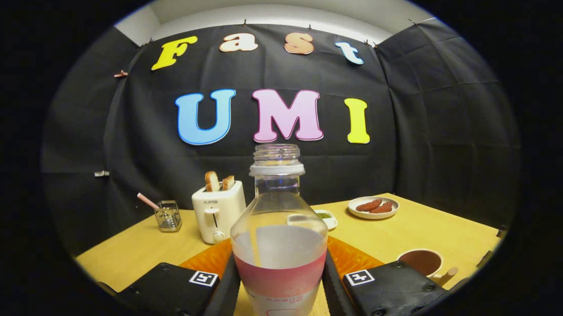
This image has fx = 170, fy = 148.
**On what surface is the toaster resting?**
A yellowish, wood-toned table.

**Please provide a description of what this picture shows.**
A gripper is positioned around a clear, uncapped bottle at a table holding a toaster with bread, a plate of food and other items, in front of a black curtain with colorful letters.

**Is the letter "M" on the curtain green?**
No, it is pink or light purple.

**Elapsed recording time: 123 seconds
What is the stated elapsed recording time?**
The stated elapsed recording time is 123 seconds.

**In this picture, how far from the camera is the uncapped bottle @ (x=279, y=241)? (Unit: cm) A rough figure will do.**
roughly 8 centimeters

